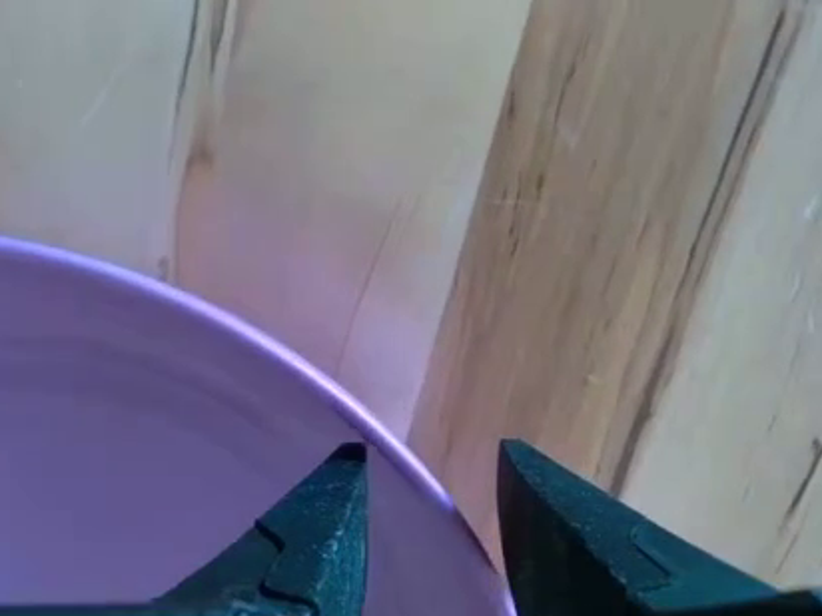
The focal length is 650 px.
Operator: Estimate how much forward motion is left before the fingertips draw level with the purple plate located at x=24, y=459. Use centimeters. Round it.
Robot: 2 cm
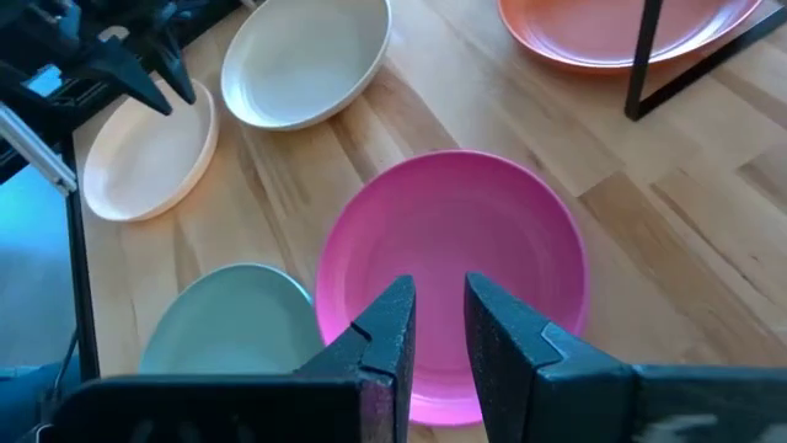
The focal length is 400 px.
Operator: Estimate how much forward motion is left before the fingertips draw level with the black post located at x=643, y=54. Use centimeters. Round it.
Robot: 17 cm
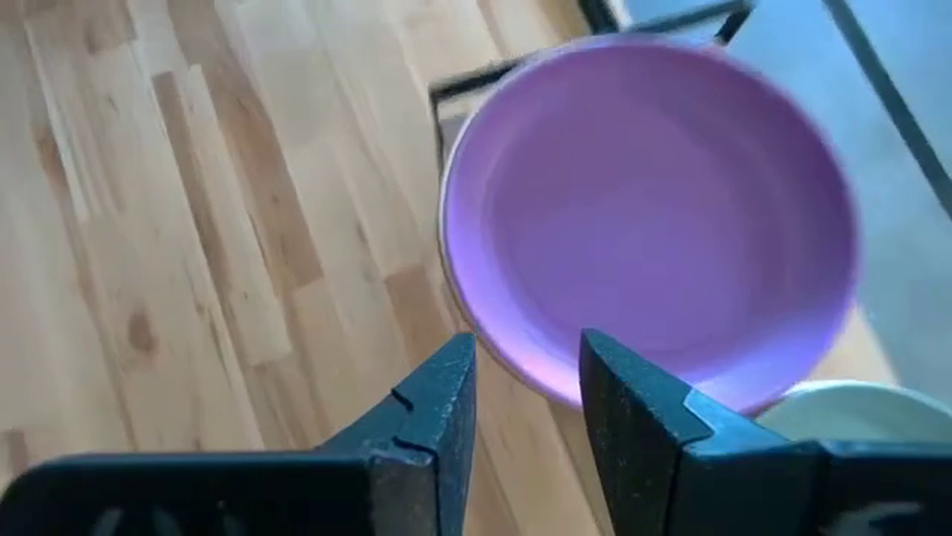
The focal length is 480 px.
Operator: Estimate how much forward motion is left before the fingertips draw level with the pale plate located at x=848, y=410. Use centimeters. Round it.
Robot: 11 cm
